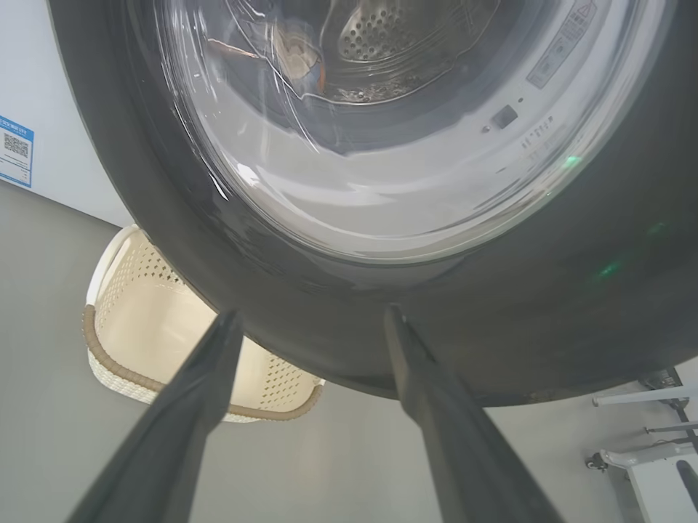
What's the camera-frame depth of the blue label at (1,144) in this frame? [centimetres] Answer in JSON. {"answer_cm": 36.1}
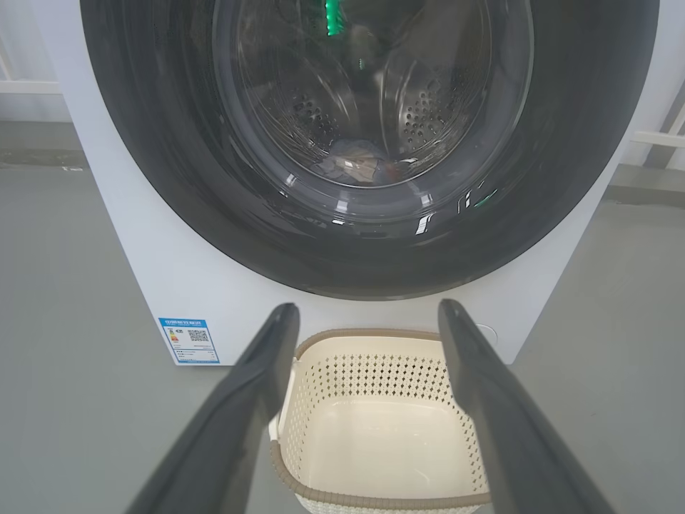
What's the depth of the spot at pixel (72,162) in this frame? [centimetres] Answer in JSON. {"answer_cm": 98.6}
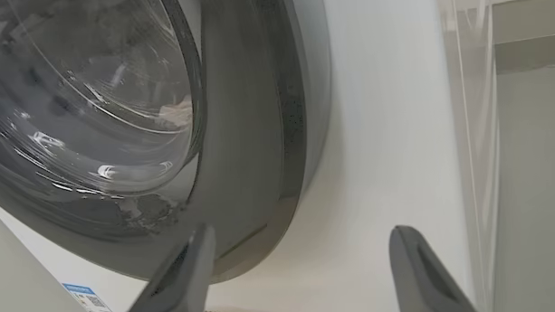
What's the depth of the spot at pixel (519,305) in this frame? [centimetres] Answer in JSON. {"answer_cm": 49.6}
